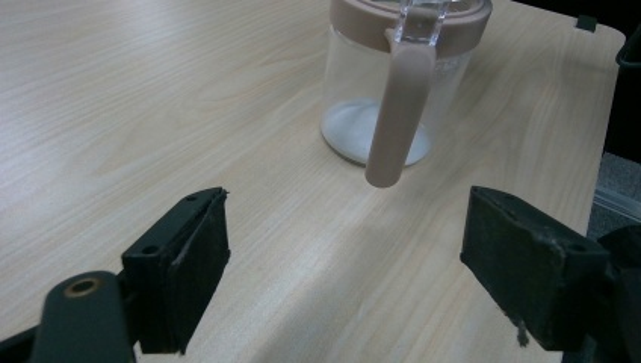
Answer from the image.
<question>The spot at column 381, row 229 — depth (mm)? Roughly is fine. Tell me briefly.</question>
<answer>The depth is 178 mm.</answer>
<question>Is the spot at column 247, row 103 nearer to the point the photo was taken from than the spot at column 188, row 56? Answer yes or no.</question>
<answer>yes</answer>
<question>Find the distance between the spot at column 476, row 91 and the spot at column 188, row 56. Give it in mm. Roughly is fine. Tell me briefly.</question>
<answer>Around 252 mm.</answer>
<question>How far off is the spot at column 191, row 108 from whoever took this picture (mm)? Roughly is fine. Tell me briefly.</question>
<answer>The spot at column 191, row 108 sits about 237 mm away.</answer>
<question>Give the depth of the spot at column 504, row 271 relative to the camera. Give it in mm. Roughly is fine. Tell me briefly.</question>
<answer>Around 83 mm.</answer>
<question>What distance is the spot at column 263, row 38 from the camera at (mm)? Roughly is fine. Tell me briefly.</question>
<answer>Maybe 318 mm.</answer>
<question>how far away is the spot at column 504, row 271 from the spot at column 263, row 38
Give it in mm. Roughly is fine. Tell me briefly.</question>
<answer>About 303 mm apart.</answer>
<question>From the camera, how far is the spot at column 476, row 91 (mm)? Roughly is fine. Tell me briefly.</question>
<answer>The camera is 282 mm from the spot at column 476, row 91.</answer>
